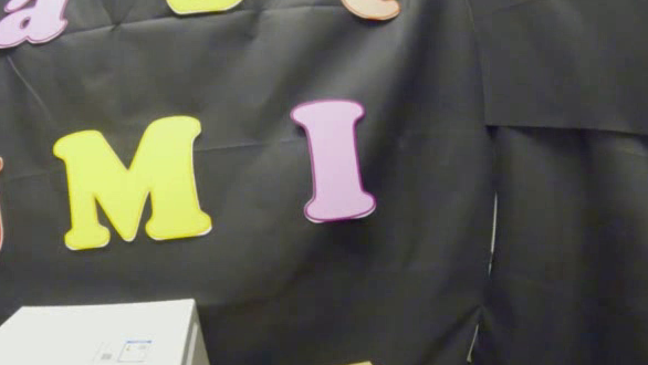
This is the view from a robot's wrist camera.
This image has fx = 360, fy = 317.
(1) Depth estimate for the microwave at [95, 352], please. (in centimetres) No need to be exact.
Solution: approx. 41 centimetres
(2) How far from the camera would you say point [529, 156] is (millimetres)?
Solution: approx. 791 millimetres
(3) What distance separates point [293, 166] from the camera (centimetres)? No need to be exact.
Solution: approx. 80 centimetres
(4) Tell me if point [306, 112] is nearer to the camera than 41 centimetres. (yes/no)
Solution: no
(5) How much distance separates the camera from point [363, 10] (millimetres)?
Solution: approx. 819 millimetres
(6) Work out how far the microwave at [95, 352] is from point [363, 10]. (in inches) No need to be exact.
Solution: approx. 40 inches
